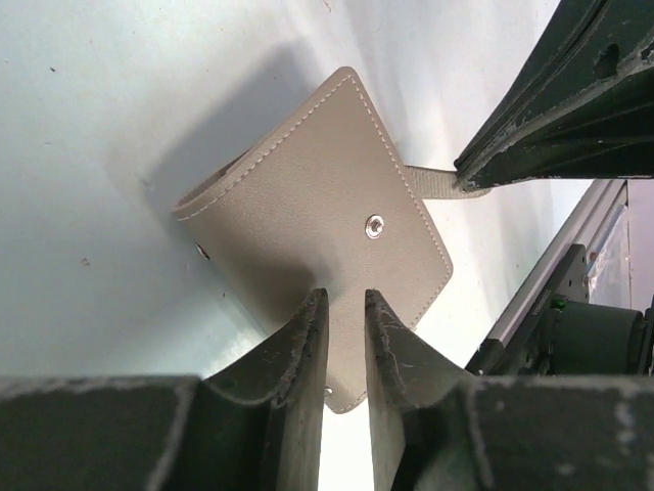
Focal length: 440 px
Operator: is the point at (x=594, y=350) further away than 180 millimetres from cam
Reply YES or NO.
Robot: YES
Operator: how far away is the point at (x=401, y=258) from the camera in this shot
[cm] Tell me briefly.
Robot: The point at (x=401, y=258) lies at roughly 17.3 centimetres from the camera.
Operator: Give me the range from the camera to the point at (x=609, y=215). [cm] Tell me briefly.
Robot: The distance between the lens and the point at (x=609, y=215) is 48.2 centimetres.
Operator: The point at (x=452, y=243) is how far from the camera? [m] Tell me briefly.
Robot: Relative to the camera, the point at (x=452, y=243) sits at a depth of 0.246 metres.
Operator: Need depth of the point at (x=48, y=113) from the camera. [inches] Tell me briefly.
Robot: The camera is separated from the point at (x=48, y=113) by 4.3 inches.
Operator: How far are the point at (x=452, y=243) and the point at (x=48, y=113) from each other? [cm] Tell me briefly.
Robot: The estimated distance from the point at (x=48, y=113) to the point at (x=452, y=243) is 19.8 centimetres.
